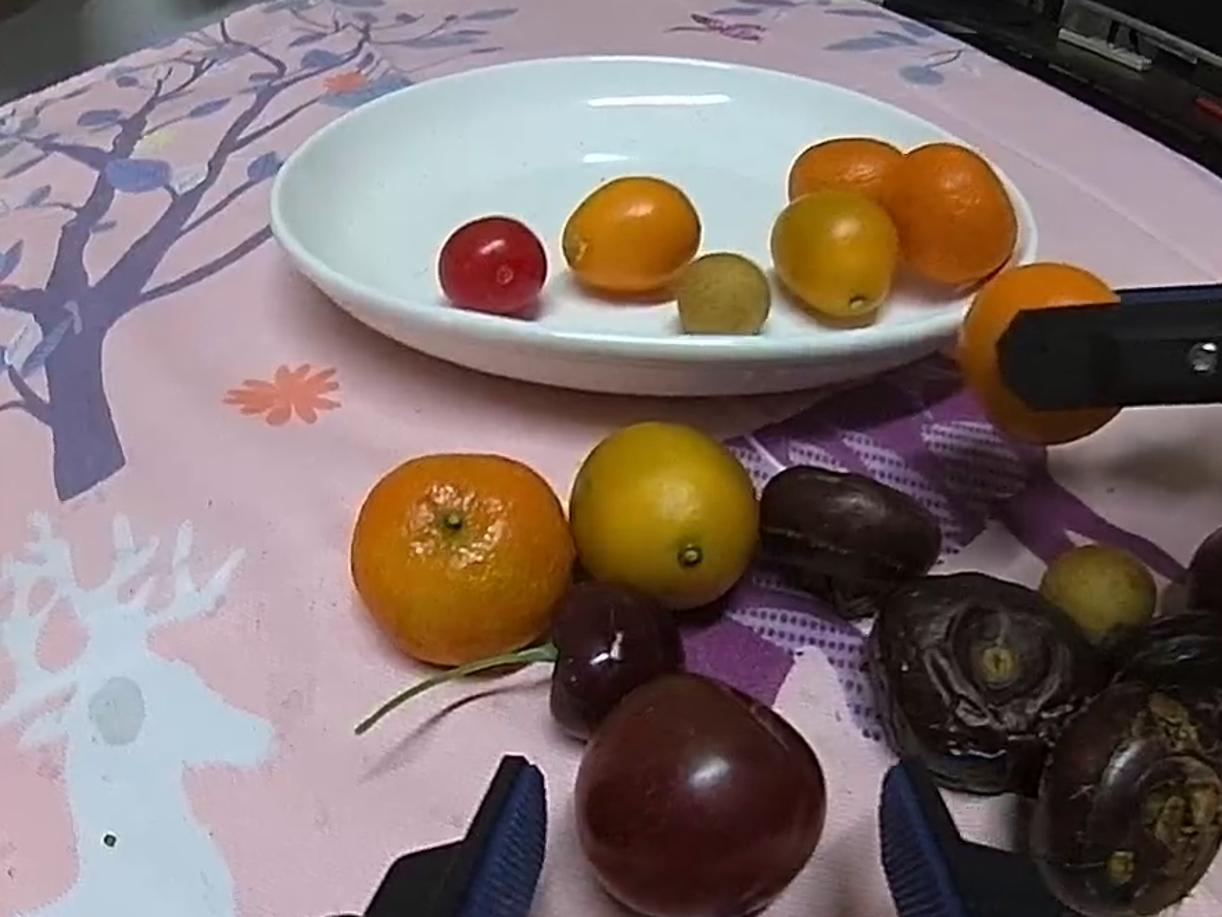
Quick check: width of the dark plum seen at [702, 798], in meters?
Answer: 0.036
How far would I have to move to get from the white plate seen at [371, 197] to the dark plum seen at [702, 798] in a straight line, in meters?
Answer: 0.256
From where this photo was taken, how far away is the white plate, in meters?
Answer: 0.269
